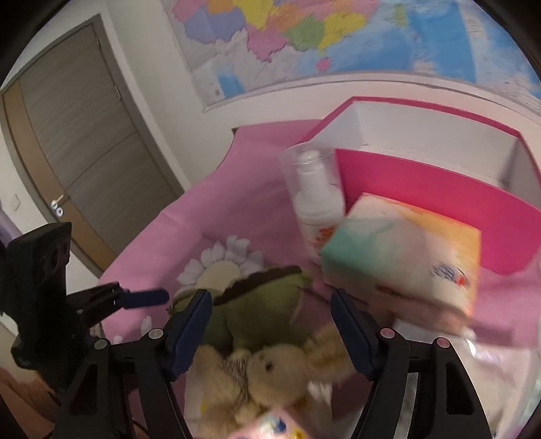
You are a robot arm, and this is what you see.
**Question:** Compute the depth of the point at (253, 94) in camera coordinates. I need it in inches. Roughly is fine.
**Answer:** That's 17 inches.

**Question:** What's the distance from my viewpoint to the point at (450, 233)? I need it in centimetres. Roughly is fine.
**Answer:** The depth is 12 centimetres.

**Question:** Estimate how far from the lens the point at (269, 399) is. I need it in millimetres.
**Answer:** Approximately 90 millimetres.

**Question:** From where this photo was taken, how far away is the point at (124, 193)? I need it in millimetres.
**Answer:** 1049 millimetres, roughly.

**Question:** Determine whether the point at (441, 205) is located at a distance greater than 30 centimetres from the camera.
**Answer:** no

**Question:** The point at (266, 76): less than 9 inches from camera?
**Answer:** no

